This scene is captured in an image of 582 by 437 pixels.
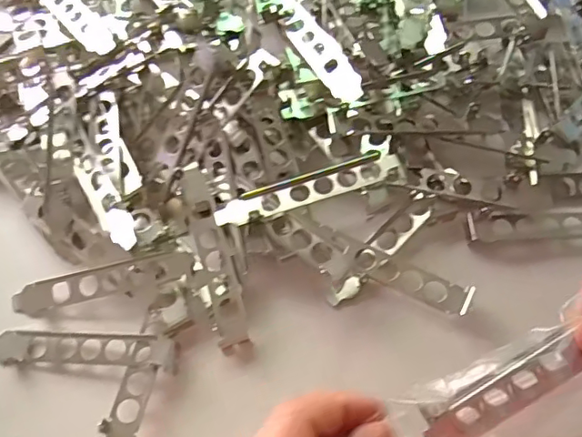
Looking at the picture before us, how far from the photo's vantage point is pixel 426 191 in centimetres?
35.0

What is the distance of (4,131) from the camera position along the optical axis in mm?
385

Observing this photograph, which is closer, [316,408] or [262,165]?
[316,408]

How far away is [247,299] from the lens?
33.9 centimetres

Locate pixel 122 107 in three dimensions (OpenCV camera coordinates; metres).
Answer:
(-0.120, -0.079, 0.396)

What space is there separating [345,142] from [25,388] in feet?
0.813

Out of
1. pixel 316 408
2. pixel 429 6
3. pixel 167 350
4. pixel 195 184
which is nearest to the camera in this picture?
pixel 316 408

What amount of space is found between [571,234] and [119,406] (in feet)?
0.966

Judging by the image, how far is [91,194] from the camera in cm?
35.2

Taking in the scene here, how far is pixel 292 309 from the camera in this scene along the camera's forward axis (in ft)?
1.115

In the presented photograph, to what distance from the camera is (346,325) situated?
13.27 inches

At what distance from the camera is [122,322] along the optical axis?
0.337 meters

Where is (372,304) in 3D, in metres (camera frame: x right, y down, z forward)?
(0.050, 0.053, 0.337)

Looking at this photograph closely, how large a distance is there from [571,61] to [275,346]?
28.6 cm

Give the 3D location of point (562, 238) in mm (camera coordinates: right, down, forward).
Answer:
(173, 13, 346)

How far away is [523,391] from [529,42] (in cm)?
26.0

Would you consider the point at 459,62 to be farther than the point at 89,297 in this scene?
Yes

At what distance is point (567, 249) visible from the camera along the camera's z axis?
1.131 feet

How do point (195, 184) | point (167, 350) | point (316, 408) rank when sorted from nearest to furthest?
point (316, 408) → point (167, 350) → point (195, 184)

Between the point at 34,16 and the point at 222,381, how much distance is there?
307 mm

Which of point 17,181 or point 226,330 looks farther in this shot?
point 17,181

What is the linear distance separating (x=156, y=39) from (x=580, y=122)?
0.976 feet

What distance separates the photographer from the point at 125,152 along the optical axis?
0.364m
